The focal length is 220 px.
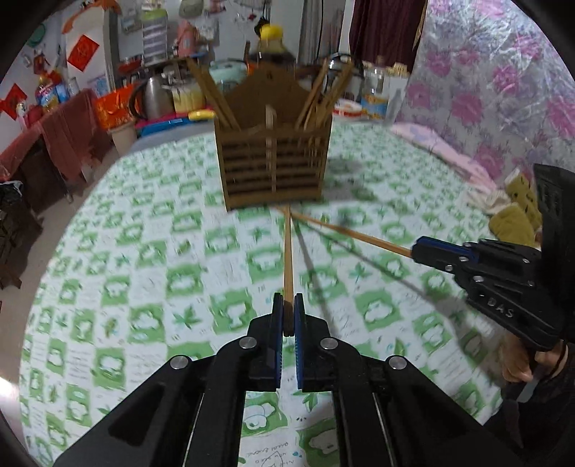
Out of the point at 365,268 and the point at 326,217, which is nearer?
the point at 365,268

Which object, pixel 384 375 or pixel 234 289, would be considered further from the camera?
pixel 234 289

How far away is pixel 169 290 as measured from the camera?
8.12 inches

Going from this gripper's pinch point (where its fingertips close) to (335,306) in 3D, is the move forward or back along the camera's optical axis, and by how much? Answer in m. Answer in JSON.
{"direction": "forward", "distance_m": 0.078}

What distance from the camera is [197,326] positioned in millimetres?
183

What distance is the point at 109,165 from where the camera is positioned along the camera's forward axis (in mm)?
1345

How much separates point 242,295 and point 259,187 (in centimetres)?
15.4

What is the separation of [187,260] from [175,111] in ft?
3.10

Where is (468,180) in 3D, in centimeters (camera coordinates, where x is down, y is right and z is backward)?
(-18.5, 51.6, -46.2)

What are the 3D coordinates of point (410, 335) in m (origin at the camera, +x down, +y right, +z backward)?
(0.091, 0.122, -0.184)

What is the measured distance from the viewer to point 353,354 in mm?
74

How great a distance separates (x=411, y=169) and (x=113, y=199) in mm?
651

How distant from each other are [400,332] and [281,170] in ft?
0.79

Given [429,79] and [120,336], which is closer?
[120,336]

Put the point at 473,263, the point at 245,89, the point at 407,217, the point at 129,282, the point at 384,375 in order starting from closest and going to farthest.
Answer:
the point at 384,375
the point at 473,263
the point at 129,282
the point at 245,89
the point at 407,217

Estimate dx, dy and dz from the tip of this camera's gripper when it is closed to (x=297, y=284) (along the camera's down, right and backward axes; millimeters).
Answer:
(6, 9, -94)

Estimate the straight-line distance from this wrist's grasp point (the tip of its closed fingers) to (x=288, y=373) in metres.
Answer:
0.08

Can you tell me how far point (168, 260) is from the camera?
234 mm

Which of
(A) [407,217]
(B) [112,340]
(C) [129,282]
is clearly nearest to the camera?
(B) [112,340]

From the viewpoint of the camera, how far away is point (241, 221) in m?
0.29

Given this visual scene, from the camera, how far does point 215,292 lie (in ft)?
0.69

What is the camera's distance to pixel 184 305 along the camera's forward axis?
19.6cm

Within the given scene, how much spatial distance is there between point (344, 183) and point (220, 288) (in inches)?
10.83

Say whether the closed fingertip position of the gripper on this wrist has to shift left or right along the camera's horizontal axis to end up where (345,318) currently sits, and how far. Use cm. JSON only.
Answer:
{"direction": "right", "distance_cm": 5.5}

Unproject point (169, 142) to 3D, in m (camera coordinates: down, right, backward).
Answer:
(-0.299, -0.349, -0.530)

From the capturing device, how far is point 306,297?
0.21 meters

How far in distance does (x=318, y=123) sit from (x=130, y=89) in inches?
78.04
